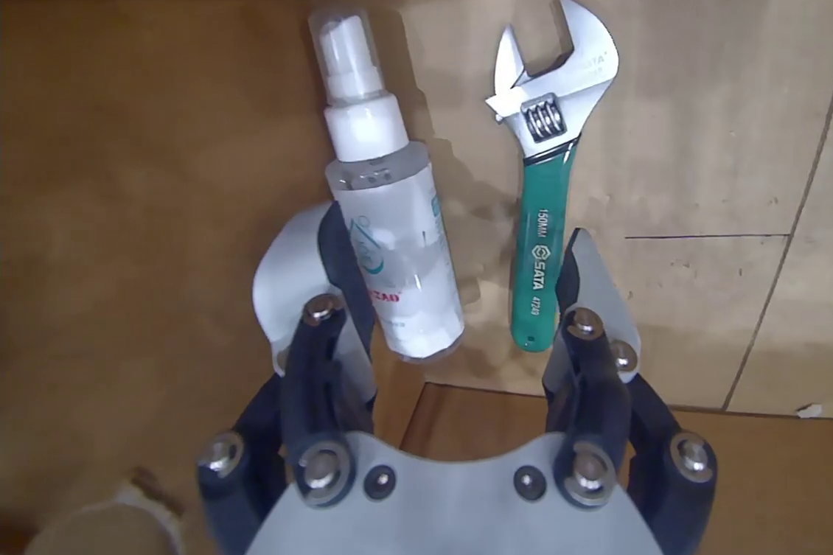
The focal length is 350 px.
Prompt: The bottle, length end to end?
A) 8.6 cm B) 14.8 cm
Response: B

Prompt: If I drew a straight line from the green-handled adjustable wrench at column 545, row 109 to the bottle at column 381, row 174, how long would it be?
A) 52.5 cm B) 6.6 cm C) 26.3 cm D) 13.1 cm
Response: B

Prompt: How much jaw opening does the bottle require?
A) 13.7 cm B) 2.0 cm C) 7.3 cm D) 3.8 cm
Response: D

